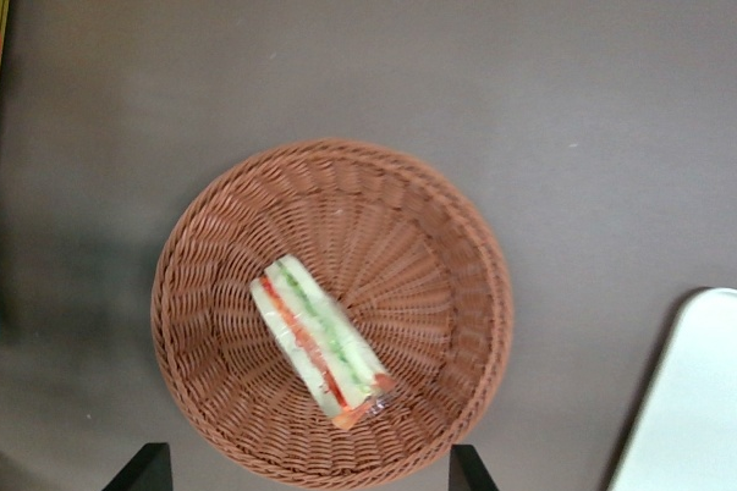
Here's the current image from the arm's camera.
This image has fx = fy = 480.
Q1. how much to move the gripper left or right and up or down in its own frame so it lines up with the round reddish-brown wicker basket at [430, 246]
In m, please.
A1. right 0.084 m and up 0.056 m

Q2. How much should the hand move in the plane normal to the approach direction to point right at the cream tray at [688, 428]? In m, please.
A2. right 0.338 m and down 0.117 m

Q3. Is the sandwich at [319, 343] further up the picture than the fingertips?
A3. yes

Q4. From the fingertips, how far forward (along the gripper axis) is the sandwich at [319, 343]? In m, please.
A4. 0.184 m

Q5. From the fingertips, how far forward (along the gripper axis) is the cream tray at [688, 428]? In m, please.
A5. 0.269 m

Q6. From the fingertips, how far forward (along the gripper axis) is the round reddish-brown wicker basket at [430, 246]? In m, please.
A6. 0.261 m

